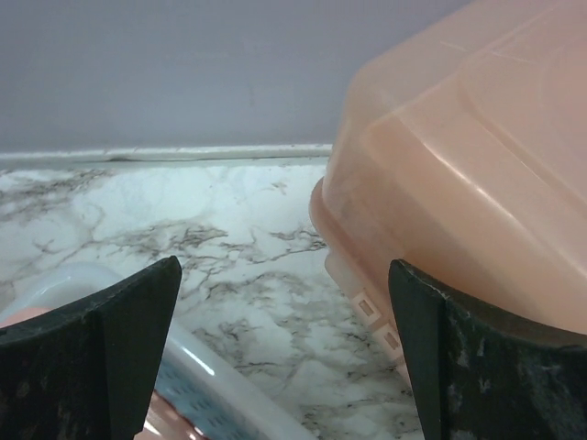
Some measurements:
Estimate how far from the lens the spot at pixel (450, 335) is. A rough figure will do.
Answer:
Roughly 9 centimetres.
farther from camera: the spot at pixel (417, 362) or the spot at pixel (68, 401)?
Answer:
The spot at pixel (417, 362).
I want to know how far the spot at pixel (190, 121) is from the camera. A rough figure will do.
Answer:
Roughly 34 centimetres.
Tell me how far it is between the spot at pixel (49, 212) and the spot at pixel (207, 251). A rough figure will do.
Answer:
Roughly 17 centimetres.
